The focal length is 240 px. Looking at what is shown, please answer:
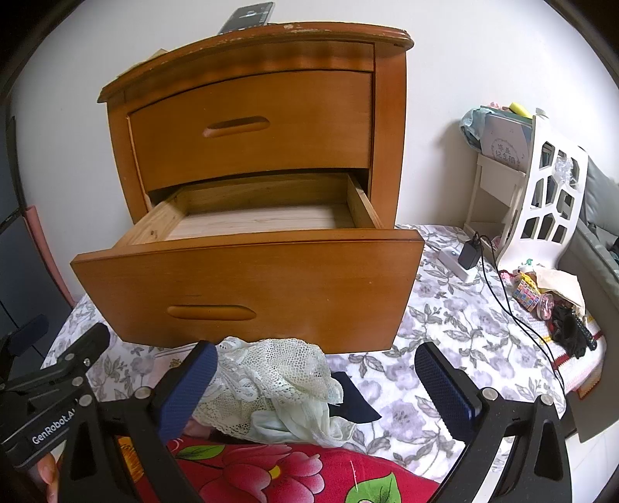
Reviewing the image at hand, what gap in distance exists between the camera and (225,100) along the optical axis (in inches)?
9.97

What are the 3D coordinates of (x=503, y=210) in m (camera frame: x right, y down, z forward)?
(0.802, -0.261, 0.742)

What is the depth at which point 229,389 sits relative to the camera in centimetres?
17.7

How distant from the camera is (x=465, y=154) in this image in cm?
61.5

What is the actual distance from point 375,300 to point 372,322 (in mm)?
31

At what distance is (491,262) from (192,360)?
0.774 m

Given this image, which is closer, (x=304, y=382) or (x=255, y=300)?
(x=304, y=382)

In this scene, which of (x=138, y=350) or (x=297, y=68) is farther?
(x=138, y=350)

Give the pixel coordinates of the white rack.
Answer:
(542, 201)

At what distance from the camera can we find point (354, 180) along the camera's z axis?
0.395m

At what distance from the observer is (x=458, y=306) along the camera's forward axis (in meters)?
0.460

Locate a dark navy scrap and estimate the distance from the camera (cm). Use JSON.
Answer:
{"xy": [352, 399], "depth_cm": 31.3}

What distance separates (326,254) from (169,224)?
37.0 cm

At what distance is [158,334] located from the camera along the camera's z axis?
0.246 meters

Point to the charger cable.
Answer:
(506, 301)

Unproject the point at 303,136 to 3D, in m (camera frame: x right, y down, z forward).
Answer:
(-0.014, -0.191, 0.295)

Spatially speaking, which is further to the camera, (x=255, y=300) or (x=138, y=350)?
(x=138, y=350)

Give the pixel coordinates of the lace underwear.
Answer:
(271,371)

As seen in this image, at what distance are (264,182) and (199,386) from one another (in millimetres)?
424

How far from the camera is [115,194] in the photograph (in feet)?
2.191

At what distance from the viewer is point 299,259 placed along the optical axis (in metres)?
0.180
